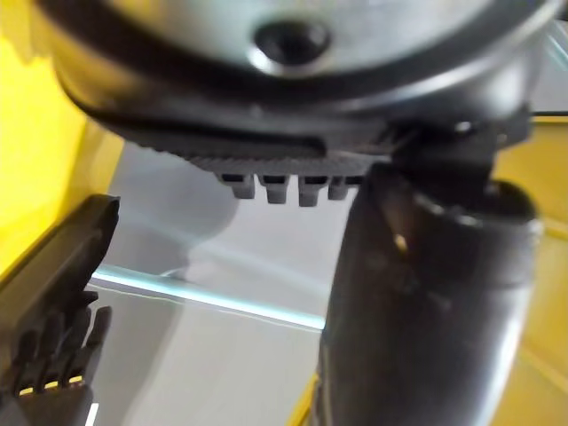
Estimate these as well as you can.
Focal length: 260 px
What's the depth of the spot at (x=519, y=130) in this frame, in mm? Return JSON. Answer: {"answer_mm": 57}
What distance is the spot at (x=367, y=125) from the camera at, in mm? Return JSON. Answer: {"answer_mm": 52}
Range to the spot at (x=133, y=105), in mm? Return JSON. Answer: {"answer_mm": 53}
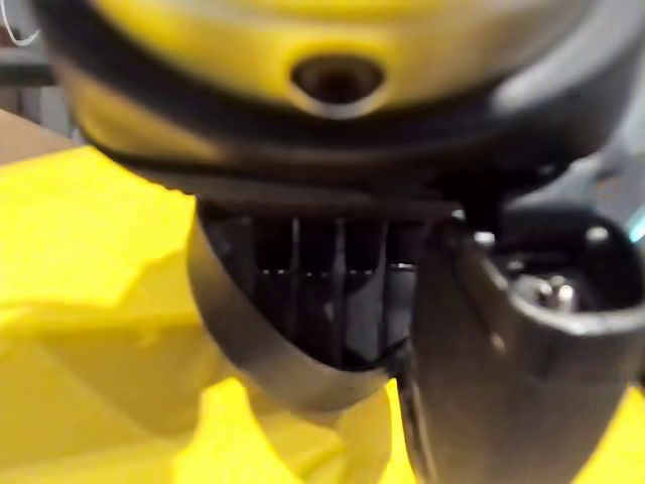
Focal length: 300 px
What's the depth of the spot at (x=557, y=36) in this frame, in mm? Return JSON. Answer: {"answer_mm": 41}
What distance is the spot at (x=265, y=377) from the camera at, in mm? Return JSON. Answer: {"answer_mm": 94}
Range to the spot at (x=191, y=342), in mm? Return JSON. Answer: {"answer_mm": 137}
